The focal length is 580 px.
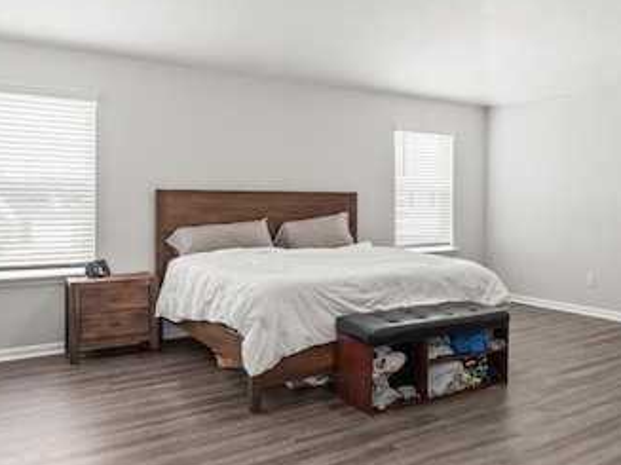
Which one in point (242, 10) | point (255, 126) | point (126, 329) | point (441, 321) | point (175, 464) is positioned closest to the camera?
point (175, 464)

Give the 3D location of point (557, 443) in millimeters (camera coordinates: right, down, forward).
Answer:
(1195, 1019, 2682)

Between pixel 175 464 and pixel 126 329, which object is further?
pixel 126 329

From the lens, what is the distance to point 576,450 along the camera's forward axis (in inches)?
102

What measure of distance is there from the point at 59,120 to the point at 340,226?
8.28 feet

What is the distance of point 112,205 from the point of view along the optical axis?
5.06 m

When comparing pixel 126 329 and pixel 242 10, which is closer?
pixel 242 10

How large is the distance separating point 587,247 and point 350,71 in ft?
9.98

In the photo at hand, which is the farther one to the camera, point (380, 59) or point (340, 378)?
point (380, 59)

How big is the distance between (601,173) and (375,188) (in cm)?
238

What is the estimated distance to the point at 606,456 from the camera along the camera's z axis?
2507mm

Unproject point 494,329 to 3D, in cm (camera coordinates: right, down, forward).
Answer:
(118, 62, 357)

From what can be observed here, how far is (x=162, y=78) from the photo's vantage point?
518 centimetres

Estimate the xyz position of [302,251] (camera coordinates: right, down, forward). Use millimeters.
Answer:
(-39, 154, 4989)

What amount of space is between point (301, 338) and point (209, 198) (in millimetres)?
2310

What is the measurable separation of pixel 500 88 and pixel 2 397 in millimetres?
4975

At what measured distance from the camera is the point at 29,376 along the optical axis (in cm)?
427

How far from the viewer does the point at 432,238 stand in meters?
6.70

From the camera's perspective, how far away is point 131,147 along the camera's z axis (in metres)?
5.10

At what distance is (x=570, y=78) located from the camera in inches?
205

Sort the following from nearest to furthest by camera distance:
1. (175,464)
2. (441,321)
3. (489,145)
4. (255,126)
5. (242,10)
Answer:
(175,464) < (441,321) < (242,10) < (255,126) < (489,145)

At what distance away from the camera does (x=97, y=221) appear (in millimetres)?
5025

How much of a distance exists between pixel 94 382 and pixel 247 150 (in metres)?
2.40
